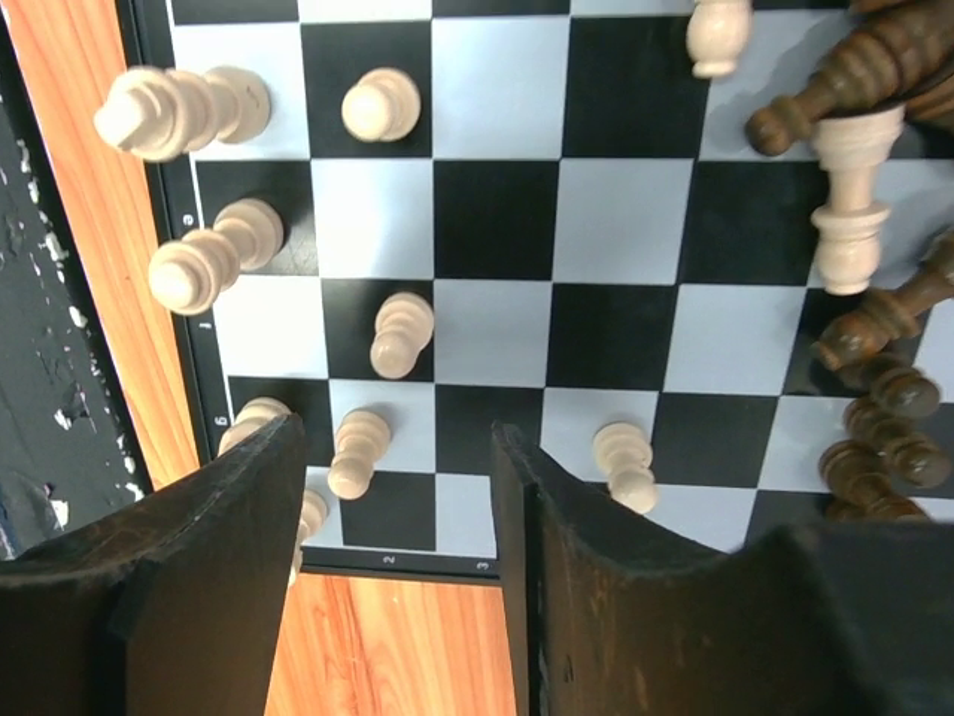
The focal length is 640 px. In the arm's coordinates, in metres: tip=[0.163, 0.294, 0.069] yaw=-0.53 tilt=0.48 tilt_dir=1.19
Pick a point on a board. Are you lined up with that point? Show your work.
Board: pixel (577, 209)
Spot straight below the gripper: (411, 363)
Error right in the image ≈ 0.043 m
Error up in the image ≈ 0.045 m
Image right, in the arm's axes = (cos(yaw), sin(yaw)) = (cos(-0.53), sin(-0.53)) = (0.863, -0.506)
Image up, in the arm's axes = (-sin(yaw), cos(yaw)) = (0.506, 0.863)
Move = error right * image right + error up * image up = 0.043 * (0.863, -0.506) + 0.045 * (0.506, 0.863) = (0.060, 0.017) m
New position = tip + move = (0.163, 0.294) + (0.060, 0.017) = (0.223, 0.311) m
Distance to move = sqrt(0.060^2 + 0.017^2) = 0.062 m
Lined up (within 0.02 m)? 0.062 >= 0.02, so no
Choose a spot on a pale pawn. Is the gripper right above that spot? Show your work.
Pale pawn: pixel (200, 261)
Spot straight below the gripper: (411, 363)
Error right in the image ≈ -0.038 m
Error up in the image ≈ 0.041 m
Image right, in the arm's axes = (cos(yaw), sin(yaw)) = (cos(-0.53), sin(-0.53)) = (0.863, -0.506)
Image up, in the arm's axes = (-sin(yaw), cos(yaw)) = (0.506, 0.863)
Move = error right * image right + error up * image up = -0.038 * (0.863, -0.506) + 0.041 * (0.506, 0.863) = (-0.012, 0.055) m
New position = tip + move = (0.163, 0.294) + (-0.012, 0.055) = (0.151, 0.349) m
Distance to move = sqrt((-0.012)^2 + 0.055^2) = 0.056 m
Lined up (within 0.02 m)? 0.056 >= 0.02, so no
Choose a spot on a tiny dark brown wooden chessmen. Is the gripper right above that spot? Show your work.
Tiny dark brown wooden chessmen: pixel (884, 58)
Spot straight below the gripper: (411, 363)
Error right in the image ≈ 0.099 m
Error up in the image ≈ 0.079 m
Image right, in the arm's axes = (cos(yaw), sin(yaw)) = (cos(-0.53), sin(-0.53)) = (0.863, -0.506)
Image up, in the arm's axes = (-sin(yaw), cos(yaw)) = (0.506, 0.863)
Move = error right * image right + error up * image up = 0.099 * (0.863, -0.506) + 0.079 * (0.506, 0.863) = (0.125, 0.018) m
New position = tip + move = (0.163, 0.294) + (0.125, 0.018) = (0.288, 0.312) m
Distance to move = sqrt(0.125^2 + 0.018^2) = 0.126 m
Lined up (within 0.02 m)? 0.126 >= 0.02, so no
